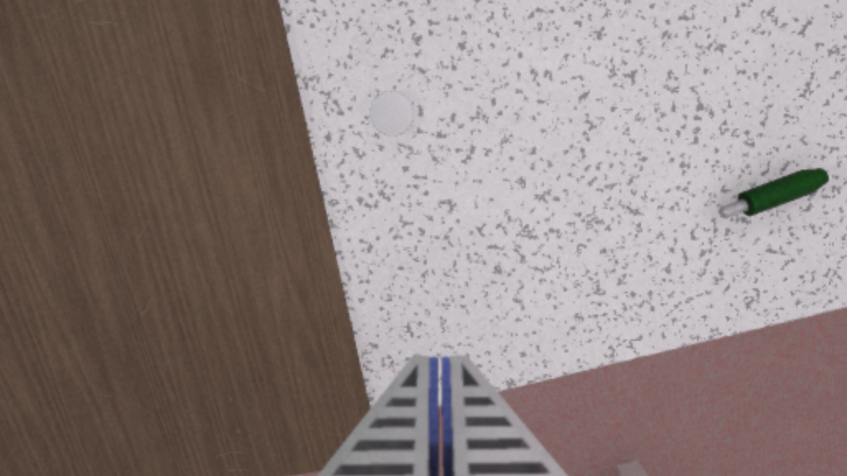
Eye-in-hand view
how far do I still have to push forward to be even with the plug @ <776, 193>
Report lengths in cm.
about 10.0 centimeters
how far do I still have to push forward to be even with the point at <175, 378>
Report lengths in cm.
about 7.0 centimeters
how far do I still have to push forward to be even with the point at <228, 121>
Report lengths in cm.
about 12.1 centimeters
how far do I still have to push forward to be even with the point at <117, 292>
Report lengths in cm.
about 8.8 centimeters
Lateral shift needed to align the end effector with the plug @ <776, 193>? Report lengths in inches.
right: 5.7 inches
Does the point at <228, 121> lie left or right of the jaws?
left
